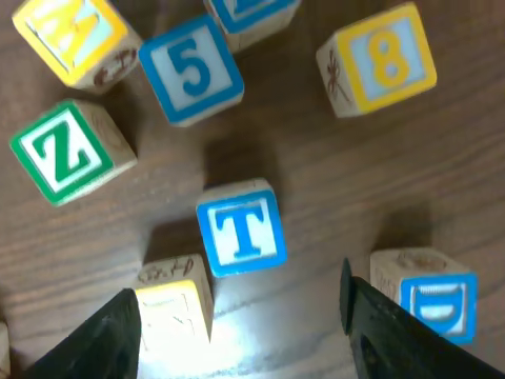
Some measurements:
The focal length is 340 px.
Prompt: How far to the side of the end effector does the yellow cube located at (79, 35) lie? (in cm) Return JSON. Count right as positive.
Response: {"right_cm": -5.3}

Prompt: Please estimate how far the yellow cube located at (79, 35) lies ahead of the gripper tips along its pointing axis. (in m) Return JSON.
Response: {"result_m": 0.056}

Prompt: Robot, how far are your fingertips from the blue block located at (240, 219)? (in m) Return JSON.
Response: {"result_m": 0.040}

